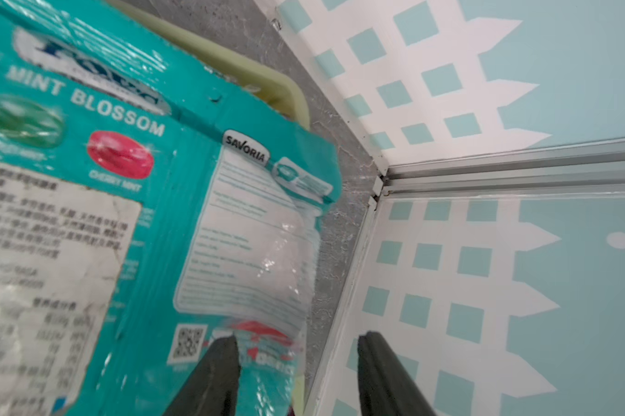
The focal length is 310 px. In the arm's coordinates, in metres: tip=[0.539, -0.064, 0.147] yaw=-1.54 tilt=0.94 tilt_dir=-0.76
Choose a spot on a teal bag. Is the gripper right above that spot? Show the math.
Teal bag: pixel (116, 200)
Where the gripper would land: (243, 337)
Gap right in the image ≈ -0.046 m
Gap up in the image ≈ 0.045 m
Image right, in the arm's axes = (cos(yaw), sin(yaw)) = (cos(-1.54), sin(-1.54)) = (0.031, -1.000)
Image up, in the arm's axes = (-sin(yaw), cos(yaw)) = (1.000, 0.031)
Move = gap right × image right + gap up × image up = -0.046 × (0.031, -1.000) + 0.045 × (1.000, 0.031) = (0.044, 0.047) m
Goal = tip + move = (0.539, -0.064) + (0.044, 0.047) = (0.583, -0.017) m
Distance to move = √(0.044² + 0.047²) = 0.064 m
Lined up (within 0.02 m)? 0.064 ≥ 0.02, so no
